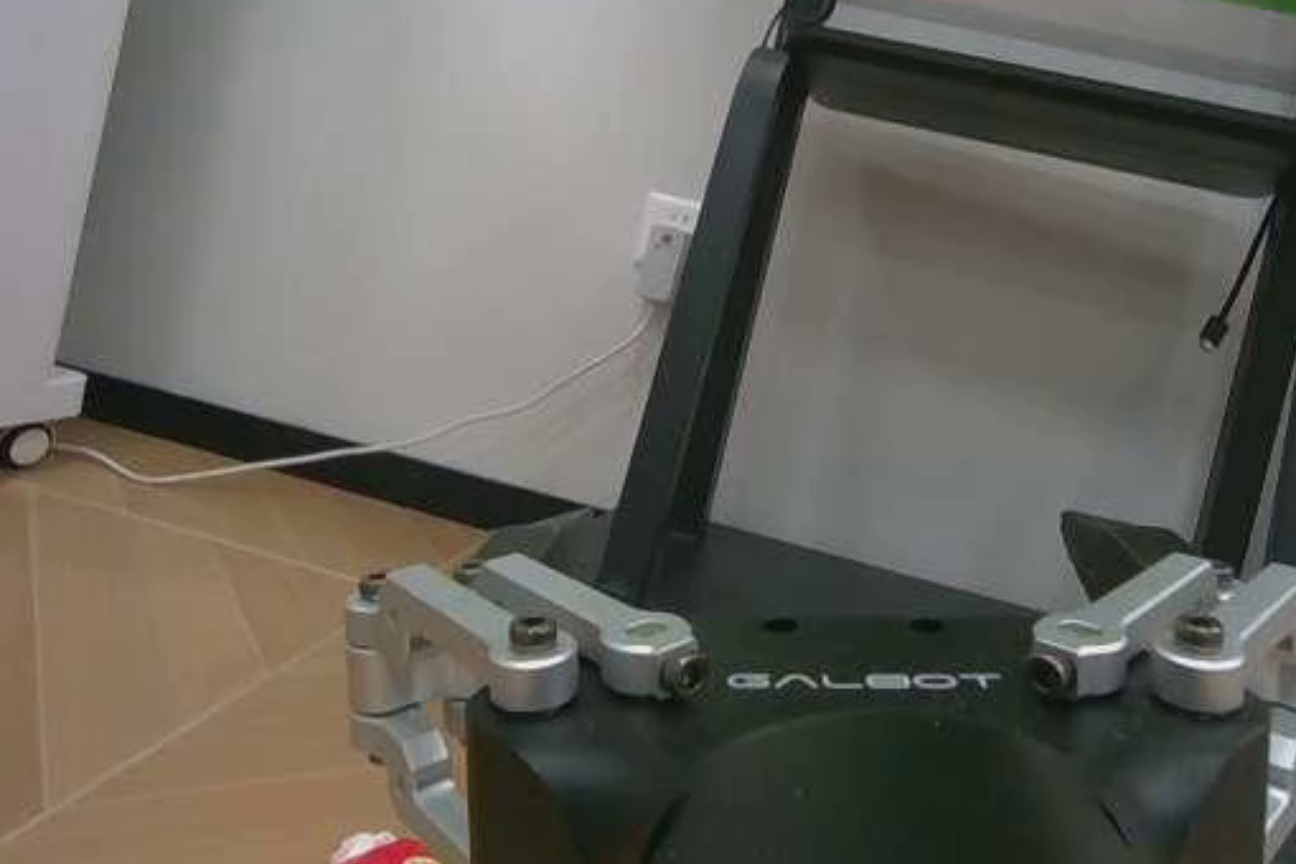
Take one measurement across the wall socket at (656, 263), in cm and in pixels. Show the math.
Actual size ≈ 12.2 cm
Edge pixels: (646, 299), (675, 199)
Size in the image = √((675 - 646)² + (299 - 199)²) = 104 px
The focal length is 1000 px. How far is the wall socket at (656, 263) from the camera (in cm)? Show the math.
Depth = focal length × actual size / size in the image = 1000 × 12.2 / 104 = 117.3 cm
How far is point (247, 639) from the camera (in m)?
0.793
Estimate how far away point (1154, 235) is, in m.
1.095
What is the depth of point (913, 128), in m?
1.120
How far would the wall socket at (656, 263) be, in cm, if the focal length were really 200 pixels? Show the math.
Depth = focal length × actual size / size in the image = 200 × 12.2 / 104 = 23.5 cm
